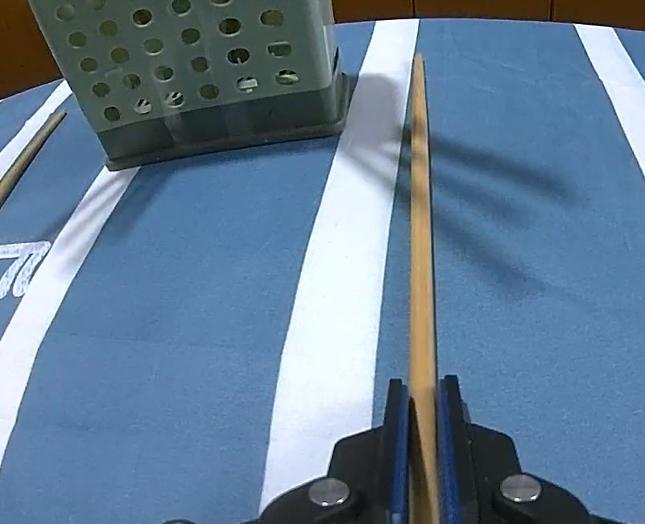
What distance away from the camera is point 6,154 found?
308 millimetres

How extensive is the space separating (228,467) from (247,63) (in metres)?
0.158

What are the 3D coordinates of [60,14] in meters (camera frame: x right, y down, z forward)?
(-0.122, -0.108, 0.178)

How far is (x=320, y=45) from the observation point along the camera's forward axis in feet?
0.639

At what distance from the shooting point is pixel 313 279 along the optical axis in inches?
6.60

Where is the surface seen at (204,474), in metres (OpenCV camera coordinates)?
(-0.036, 0.059, 0.129)

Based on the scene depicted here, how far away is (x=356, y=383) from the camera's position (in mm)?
138

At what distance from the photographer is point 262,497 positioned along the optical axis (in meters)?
0.121

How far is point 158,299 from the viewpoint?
0.177 metres

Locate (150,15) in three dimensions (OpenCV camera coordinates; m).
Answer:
(-0.077, -0.102, 0.182)

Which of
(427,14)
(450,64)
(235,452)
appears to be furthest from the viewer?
(427,14)

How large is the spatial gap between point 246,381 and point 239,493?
0.035 m

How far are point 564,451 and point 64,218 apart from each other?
0.783ft

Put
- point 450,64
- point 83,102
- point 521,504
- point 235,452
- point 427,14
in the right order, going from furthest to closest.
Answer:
point 427,14
point 450,64
point 83,102
point 235,452
point 521,504

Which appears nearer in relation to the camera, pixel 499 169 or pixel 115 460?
pixel 115 460

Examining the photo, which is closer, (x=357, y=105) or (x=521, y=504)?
(x=521, y=504)

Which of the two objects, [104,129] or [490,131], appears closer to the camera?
[490,131]

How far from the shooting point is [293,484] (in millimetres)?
122

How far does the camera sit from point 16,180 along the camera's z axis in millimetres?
275

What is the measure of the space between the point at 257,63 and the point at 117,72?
0.068 metres

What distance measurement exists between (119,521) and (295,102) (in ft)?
0.585

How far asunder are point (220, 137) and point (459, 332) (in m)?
0.150

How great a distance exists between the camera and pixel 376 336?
14.7cm
